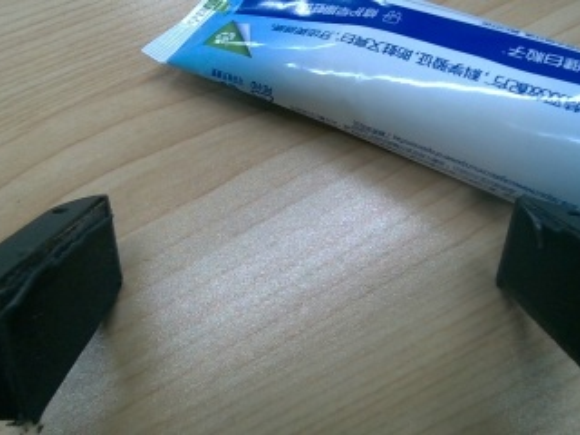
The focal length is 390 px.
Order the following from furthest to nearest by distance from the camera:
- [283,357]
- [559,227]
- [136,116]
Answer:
[136,116]
[283,357]
[559,227]

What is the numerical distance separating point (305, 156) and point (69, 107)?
0.235 ft

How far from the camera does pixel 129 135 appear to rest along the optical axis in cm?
11.2

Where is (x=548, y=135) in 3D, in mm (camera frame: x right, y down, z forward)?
(56, -18, 85)

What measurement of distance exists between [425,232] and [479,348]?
31 millimetres

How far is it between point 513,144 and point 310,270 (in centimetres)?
5.5

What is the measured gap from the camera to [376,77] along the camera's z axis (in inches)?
3.76

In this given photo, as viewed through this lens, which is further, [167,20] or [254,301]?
[167,20]

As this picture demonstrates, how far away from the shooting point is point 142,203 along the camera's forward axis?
10.4 cm

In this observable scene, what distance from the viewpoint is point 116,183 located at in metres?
0.106

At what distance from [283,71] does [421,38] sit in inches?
1.37

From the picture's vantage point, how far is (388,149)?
10.6 centimetres

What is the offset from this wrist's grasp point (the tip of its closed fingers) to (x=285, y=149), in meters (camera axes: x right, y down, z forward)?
(-0.010, -0.021, 0.000)

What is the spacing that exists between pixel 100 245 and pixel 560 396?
0.106m

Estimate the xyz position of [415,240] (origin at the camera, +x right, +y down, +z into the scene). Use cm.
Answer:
(3.3, 0.6, 10.3)

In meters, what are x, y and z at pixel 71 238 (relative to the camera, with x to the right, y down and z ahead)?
(-0.039, 0.004, 0.070)

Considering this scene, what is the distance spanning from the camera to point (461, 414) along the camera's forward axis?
88 millimetres

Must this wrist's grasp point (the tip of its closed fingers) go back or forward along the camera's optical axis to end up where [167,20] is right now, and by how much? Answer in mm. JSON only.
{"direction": "forward", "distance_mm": 18}

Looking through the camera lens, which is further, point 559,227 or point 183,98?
point 183,98

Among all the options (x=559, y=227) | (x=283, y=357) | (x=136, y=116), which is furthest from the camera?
(x=136, y=116)

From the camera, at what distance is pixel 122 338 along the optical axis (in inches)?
3.60

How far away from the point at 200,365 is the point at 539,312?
7.2cm

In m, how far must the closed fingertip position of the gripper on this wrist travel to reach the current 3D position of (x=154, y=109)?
0.059

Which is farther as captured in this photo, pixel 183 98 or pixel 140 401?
pixel 183 98

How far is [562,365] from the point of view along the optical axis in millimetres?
93

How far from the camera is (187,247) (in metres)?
0.100

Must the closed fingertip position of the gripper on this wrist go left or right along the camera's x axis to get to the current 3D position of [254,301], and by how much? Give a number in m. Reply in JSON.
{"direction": "left", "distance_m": 0.017}
